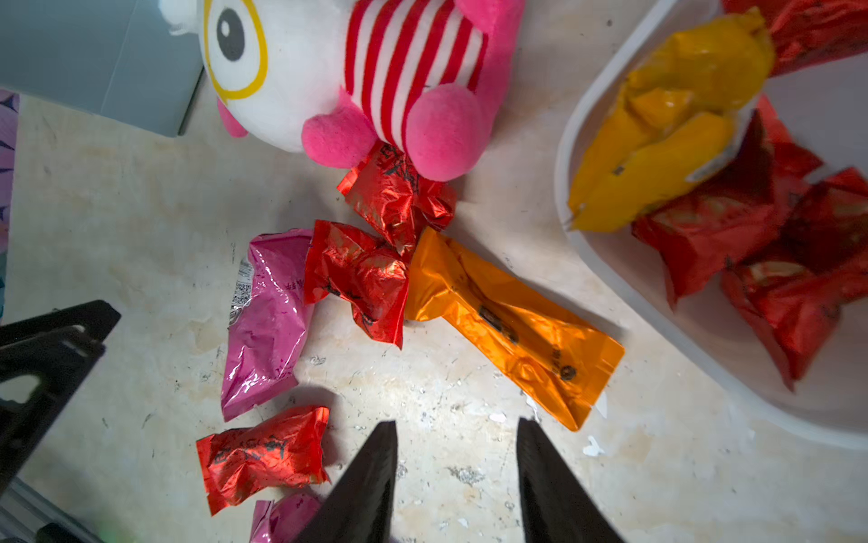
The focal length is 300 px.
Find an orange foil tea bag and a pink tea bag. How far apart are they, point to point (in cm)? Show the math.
Orange foil tea bag: at (547, 349), depth ~ 17.5 cm
Pink tea bag: at (269, 317), depth ~ 20.5 cm
Offset across the image ~ 17.7 cm
Depth offset = 20.5 - 17.5 = 3.0 cm
Straight-line distance = sqrt(offset across the image**2 + depth offset**2) = sqrt(17.7**2 + 3.0**2) = 18.0 cm
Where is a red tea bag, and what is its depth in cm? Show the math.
Pixel: (354, 268)
Opposite edges: (305, 269), (407, 295)
Size in the image = sqrt((407 - 305)**2 + (295 - 269)**2) = 105 px
Actual size ~ 6.5 cm
Depth = focal length * actual size / size in the image = 300 * 6.5 / 105 = 18.6 cm
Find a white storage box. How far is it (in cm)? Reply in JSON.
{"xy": [800, 95], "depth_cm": 15.2}
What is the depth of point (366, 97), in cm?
14.9
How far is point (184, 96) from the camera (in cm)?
24.5
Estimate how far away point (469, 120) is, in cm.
13.4
